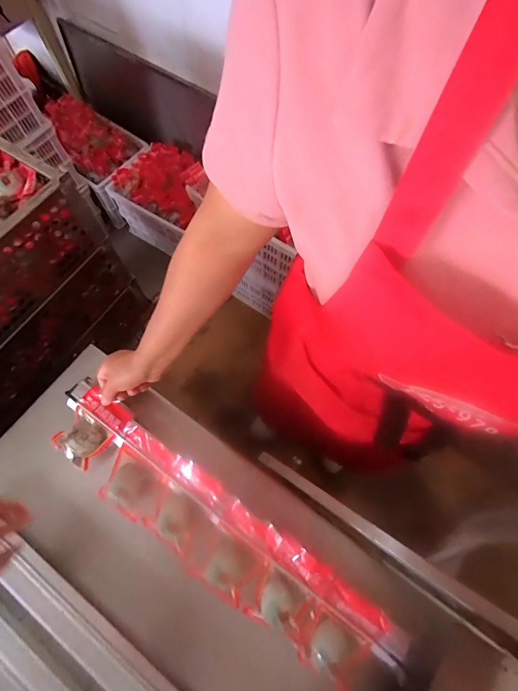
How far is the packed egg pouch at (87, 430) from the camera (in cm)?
55.5
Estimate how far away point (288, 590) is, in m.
0.45
